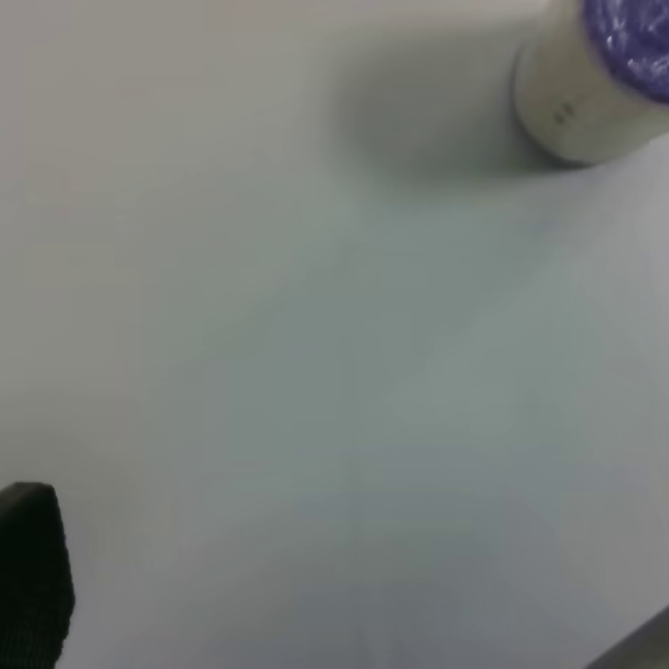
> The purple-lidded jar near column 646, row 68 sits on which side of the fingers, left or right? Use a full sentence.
Horizontally, the purple-lidded jar near column 646, row 68 is offset from the gripper to the right.
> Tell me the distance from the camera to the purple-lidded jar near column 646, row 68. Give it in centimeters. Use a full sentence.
From the viewpoint of this photo, the purple-lidded jar near column 646, row 68 is 24.8 centimeters away.
